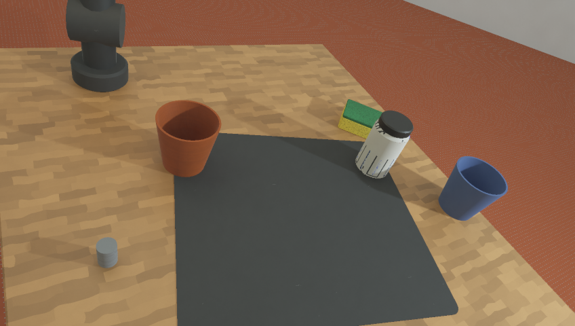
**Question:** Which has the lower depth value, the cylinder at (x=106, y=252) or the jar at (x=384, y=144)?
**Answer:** cylinder

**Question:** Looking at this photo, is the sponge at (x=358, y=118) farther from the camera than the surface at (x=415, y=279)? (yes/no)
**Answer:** Yes.

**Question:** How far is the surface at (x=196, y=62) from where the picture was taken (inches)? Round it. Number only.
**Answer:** 32

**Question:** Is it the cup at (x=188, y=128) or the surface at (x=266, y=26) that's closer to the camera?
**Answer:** cup at (x=188, y=128)

